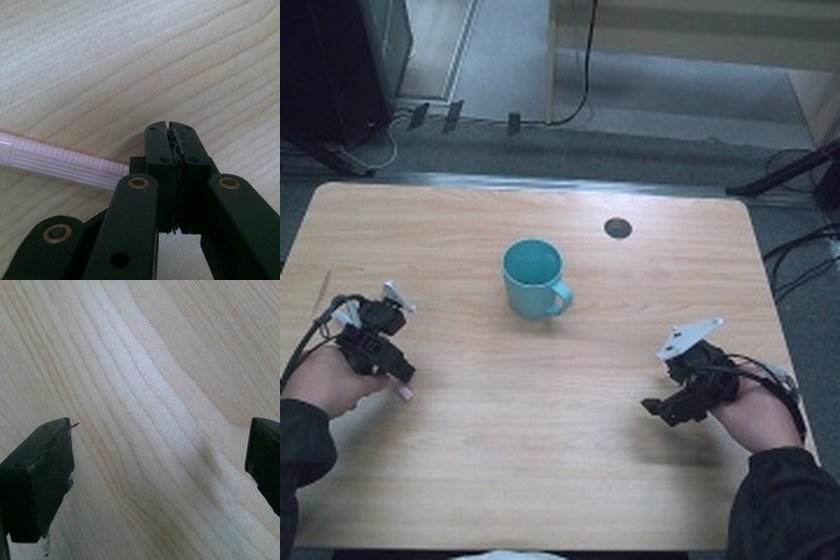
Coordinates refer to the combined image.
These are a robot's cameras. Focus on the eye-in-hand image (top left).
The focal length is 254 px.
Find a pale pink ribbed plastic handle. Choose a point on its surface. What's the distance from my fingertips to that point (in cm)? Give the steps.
Where the fingertips would meet: at (165, 154), depth ≈ 11.2 cm
Pale pink ribbed plastic handle: at (28, 154), depth ≈ 10.1 cm
Ahead = object depth - fingertip depth = 10.1 - 11.2 = -1.1 cm
Right of the fingertips ≈ -5.6 cm
Down from the fingertips ≈ -0.1 cm
Total distance = √(ahead² + right² + down²) = √((-1.1)² + (-5.6)² + (-0.1)²) = 5.7 cm
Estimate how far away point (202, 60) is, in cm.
11.1
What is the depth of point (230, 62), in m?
0.11
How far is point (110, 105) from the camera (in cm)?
10.6
